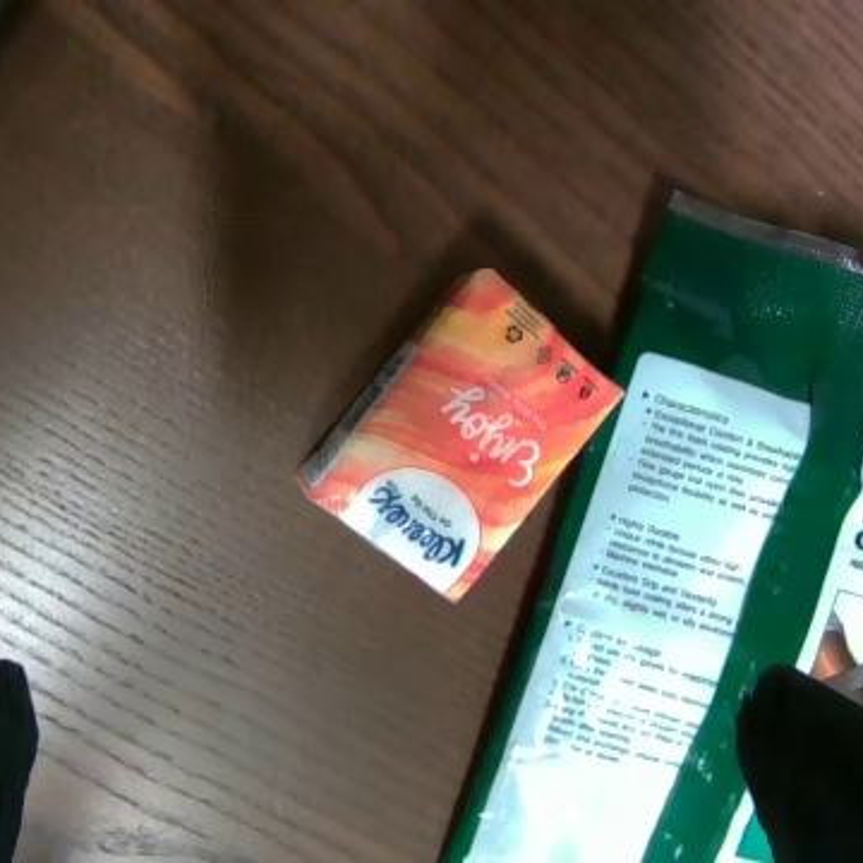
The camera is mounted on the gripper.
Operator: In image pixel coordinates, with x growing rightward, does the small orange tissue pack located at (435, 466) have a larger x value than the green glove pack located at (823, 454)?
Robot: no
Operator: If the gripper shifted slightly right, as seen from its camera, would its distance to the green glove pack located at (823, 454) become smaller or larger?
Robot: smaller
